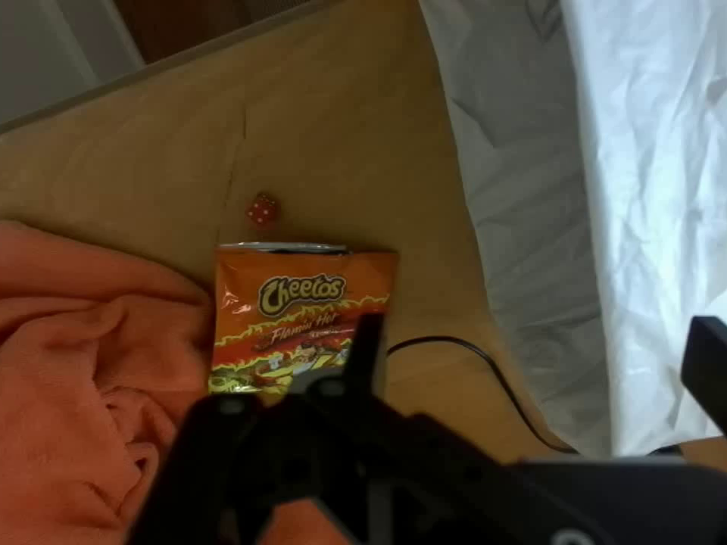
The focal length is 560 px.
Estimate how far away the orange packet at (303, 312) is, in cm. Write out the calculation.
True size ≈ 9.0 cm
Opposite edges: (301, 371), (307, 243)
Apparent size = √((307 − 301)² + (371 − 243)²) = 128 px
Depth = focal length × true size ÷ apparent size = 560 × 9.0 ÷ 128 = 39.4 cm
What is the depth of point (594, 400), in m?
0.291
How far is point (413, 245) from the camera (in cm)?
39.6
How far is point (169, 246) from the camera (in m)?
0.390
